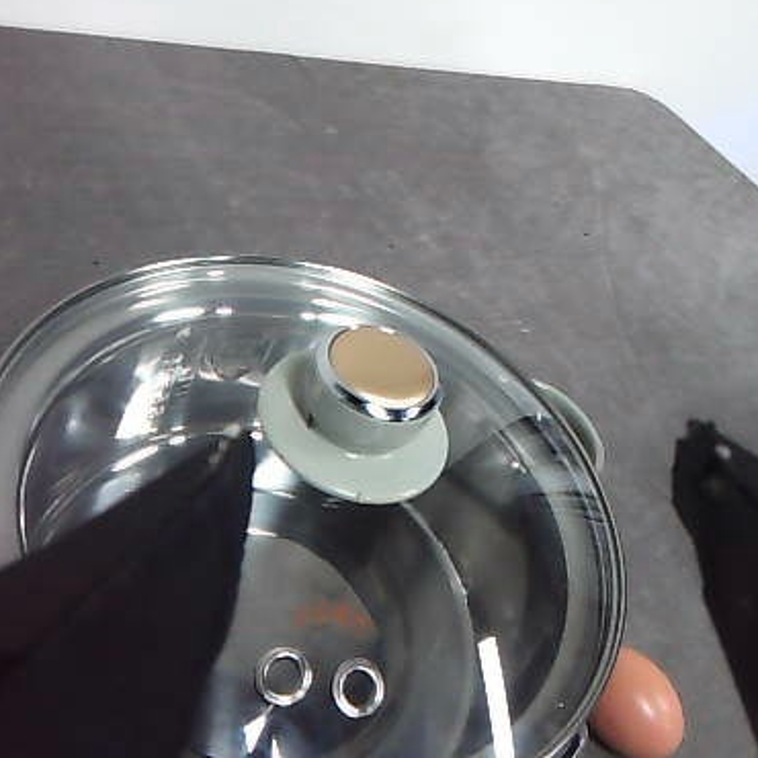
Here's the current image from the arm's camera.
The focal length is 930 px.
### How much reach is still needed along the approach axis to get level with the egg in m? Reply in plain English.
The approach-axis offset between the TCP and the egg is 0.218 m.

### How much reach is still needed along the approach axis to get level with the lid in m? Reply in plain English.
The approach-axis offset between the TCP and the lid is 0.210 m.

### Is the lid left or right of the gripper, and by how much in m? Reply in plain English.
To be in line with the lid, the fingertips should slide 0.015 m to the left.

### Tell me which way, left or right, the TCP should go for the egg. Reply in plain English.
The lateral correction needed for the egg is to the right.

